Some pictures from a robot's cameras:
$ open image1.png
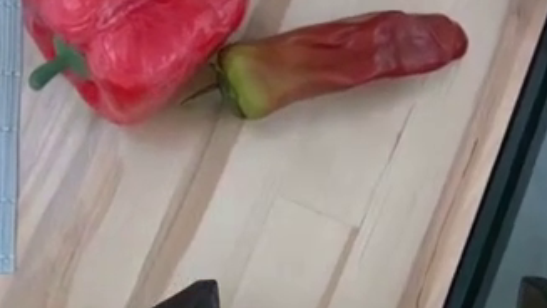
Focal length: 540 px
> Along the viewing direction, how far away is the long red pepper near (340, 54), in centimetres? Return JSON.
{"answer_cm": 24.2}
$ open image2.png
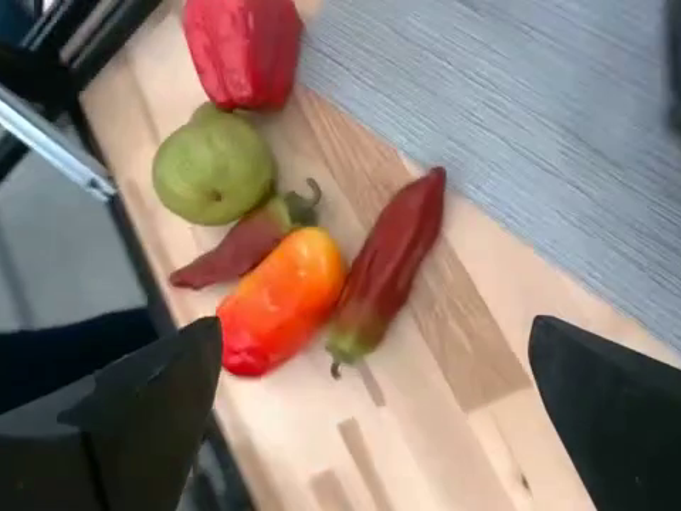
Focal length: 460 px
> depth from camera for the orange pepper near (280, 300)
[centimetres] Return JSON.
{"answer_cm": 28.9}
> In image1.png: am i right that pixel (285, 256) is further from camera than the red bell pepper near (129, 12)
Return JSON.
{"answer": true}
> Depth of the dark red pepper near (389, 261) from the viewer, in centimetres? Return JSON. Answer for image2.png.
{"answer_cm": 27.8}
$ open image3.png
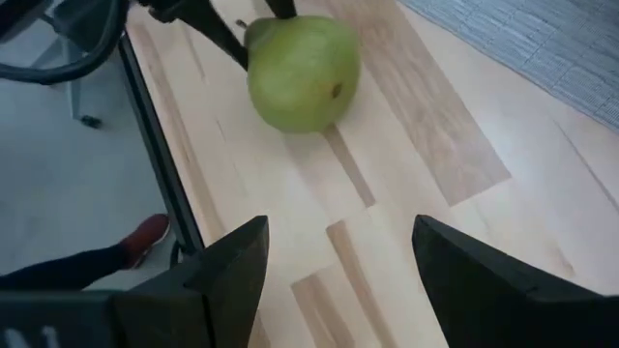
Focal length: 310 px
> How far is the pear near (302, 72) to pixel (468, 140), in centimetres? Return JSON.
{"answer_cm": 12.8}
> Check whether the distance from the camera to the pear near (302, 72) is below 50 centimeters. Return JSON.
{"answer": true}
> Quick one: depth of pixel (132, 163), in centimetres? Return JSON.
{"answer_cm": 118.3}
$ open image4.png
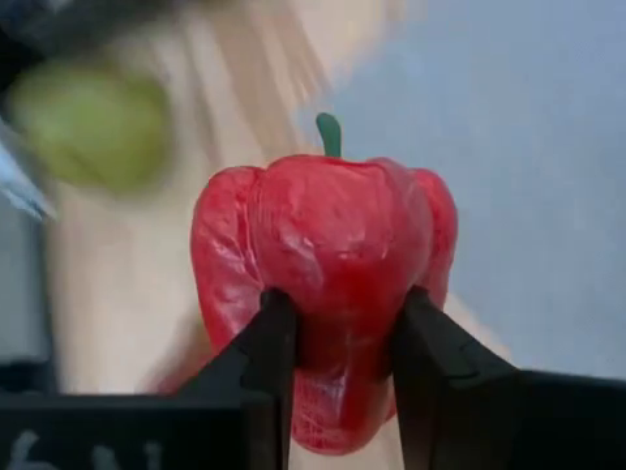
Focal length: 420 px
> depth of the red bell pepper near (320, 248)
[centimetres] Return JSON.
{"answer_cm": 8.9}
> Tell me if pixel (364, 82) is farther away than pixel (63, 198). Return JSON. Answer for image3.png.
{"answer": false}
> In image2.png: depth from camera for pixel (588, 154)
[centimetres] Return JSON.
{"answer_cm": 25.4}
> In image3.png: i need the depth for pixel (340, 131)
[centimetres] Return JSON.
{"answer_cm": 24.8}
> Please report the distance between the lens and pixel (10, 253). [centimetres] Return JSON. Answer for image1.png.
{"answer_cm": 24.2}
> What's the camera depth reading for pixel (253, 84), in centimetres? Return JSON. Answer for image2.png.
{"answer_cm": 30.4}
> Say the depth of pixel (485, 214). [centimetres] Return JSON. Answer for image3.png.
{"answer_cm": 21.2}
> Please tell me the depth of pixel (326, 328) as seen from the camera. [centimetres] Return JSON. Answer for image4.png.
{"answer_cm": 9.3}
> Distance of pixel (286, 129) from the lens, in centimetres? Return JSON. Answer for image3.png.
{"answer_cm": 21.2}
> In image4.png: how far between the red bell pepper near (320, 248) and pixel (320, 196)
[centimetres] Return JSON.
{"answer_cm": 1.2}
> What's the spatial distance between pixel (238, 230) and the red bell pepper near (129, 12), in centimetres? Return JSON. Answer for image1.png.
{"answer_cm": 10.6}
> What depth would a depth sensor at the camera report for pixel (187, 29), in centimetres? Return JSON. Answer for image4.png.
{"answer_cm": 28.4}
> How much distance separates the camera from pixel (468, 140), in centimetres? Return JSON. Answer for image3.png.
{"answer_cm": 22.3}
